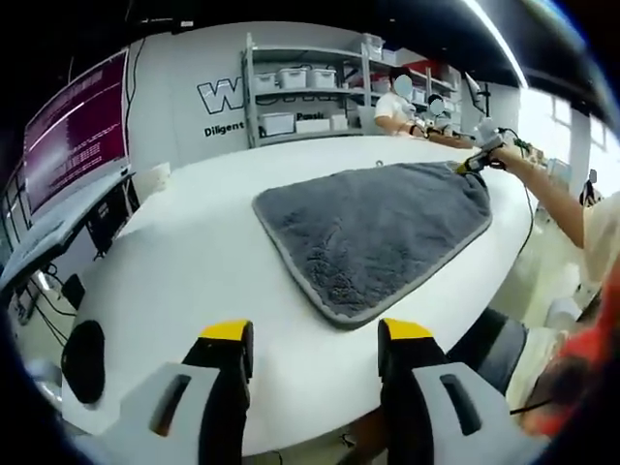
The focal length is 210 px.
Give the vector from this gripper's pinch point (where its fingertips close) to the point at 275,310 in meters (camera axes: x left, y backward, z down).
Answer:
(0.030, -0.036, 0.015)

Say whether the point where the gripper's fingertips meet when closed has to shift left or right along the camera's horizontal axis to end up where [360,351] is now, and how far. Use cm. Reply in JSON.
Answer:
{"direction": "right", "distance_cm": 3.5}

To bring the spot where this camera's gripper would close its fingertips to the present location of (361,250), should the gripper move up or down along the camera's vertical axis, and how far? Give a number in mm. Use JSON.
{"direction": "up", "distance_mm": 31}

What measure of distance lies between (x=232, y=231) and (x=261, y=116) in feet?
7.986

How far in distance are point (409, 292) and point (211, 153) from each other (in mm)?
2840

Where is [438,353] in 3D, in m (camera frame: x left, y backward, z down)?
(-0.057, -0.069, 0.056)

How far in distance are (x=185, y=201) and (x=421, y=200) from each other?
50.6cm

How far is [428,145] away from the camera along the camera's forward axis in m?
1.013

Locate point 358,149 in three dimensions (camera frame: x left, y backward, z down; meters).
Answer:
(-0.188, -0.801, -0.347)

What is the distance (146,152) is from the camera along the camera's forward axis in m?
1.756

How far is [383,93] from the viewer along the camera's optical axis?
2.517 metres

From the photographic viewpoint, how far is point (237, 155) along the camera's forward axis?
931 mm

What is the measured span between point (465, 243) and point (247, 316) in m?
0.260

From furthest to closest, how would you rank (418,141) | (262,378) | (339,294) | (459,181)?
(418,141), (459,181), (339,294), (262,378)

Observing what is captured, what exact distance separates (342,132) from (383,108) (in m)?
1.182

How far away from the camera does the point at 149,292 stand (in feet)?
0.567

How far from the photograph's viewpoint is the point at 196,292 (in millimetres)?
178

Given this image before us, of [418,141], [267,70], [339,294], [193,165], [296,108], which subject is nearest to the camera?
[339,294]

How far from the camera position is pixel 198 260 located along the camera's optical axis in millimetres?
224

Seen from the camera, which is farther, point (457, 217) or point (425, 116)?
point (425, 116)

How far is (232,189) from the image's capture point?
1.472 ft

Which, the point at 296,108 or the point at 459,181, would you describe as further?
the point at 296,108

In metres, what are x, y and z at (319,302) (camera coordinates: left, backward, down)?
(-0.004, -0.158, 0.057)

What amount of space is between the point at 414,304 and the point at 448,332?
4.0 centimetres

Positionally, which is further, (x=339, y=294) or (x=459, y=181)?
(x=459, y=181)

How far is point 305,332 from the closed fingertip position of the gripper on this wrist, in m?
0.030

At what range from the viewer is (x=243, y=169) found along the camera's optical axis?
0.622 meters
